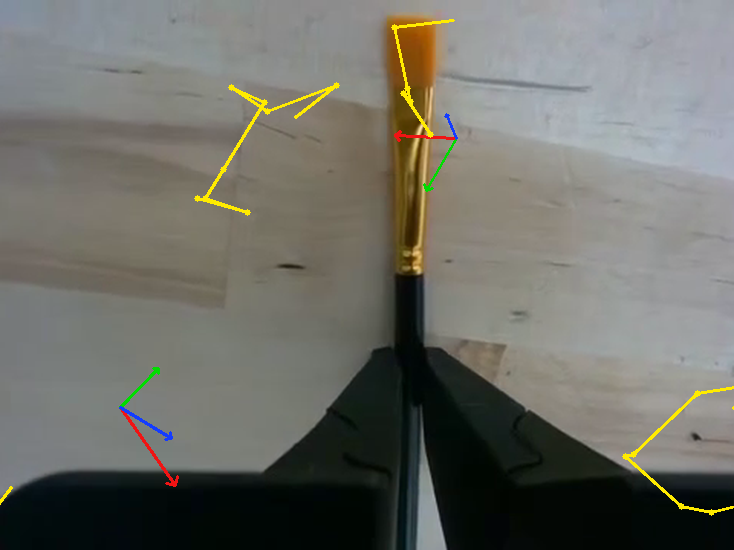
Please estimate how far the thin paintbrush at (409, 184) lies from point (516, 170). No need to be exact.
2 cm
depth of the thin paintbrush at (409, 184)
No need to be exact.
10 cm
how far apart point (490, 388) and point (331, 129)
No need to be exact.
5 cm
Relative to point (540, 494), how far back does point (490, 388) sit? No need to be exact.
3 cm
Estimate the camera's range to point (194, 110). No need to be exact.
9 cm
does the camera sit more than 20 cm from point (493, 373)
no
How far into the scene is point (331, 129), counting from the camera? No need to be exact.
9 cm
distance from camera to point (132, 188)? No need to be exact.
9 cm
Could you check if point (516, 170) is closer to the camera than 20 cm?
yes
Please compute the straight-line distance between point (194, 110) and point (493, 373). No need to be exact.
8 cm
